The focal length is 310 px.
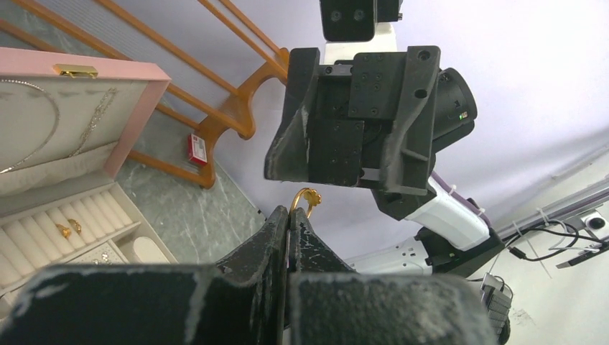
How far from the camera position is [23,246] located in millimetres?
307

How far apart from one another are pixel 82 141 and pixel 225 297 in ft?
1.261

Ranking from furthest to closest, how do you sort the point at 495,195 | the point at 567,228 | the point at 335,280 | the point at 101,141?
1. the point at 495,195
2. the point at 567,228
3. the point at 101,141
4. the point at 335,280

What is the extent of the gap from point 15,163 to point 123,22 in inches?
13.22

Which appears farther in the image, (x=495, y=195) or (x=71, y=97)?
(x=495, y=195)

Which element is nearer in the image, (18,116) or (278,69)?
(18,116)

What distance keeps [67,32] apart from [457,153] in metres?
0.762

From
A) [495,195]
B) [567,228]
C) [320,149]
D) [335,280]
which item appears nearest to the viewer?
[335,280]

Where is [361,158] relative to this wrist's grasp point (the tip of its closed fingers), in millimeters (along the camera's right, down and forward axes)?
(49, -29, 82)

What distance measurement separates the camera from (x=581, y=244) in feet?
2.196

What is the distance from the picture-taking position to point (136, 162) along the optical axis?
57.0 cm

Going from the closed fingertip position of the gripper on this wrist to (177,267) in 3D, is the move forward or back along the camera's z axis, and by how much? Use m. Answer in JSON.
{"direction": "back", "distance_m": 0.115}

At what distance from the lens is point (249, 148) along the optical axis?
0.810 metres

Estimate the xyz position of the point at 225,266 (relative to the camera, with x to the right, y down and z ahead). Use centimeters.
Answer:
(-1.9, 2.2, 7.6)

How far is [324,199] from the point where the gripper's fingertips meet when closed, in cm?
66.9

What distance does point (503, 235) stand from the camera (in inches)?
28.53

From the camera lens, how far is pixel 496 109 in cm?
68.5

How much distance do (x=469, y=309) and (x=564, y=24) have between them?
0.832 metres

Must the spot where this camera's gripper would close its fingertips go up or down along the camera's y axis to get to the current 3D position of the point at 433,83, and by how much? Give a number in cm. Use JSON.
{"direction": "up", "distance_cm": 7.7}

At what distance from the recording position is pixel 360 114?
0.743ft

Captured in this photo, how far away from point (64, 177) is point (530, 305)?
4.007 ft

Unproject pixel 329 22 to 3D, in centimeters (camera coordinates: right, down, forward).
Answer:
(2.0, -12.0, 24.4)

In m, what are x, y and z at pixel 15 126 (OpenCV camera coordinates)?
(-0.244, -0.041, 0.260)

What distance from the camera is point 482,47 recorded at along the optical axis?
2.102ft

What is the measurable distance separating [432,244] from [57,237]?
0.514 metres

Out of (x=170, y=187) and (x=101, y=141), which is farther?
(x=170, y=187)

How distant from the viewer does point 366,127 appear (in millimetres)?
233
